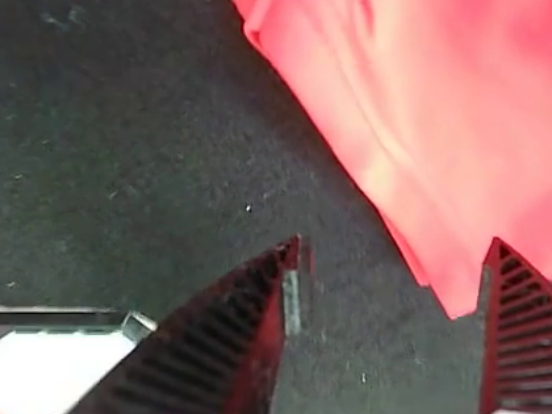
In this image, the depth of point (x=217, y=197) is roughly 19 cm.
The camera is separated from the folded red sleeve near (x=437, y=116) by 16 cm.
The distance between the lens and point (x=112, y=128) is 18 cm.
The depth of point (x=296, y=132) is 17 cm.
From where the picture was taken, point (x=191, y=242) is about 20 cm away.
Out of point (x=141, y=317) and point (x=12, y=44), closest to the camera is point (x=12, y=44).
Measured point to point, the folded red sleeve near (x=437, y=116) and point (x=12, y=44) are 12 cm apart.
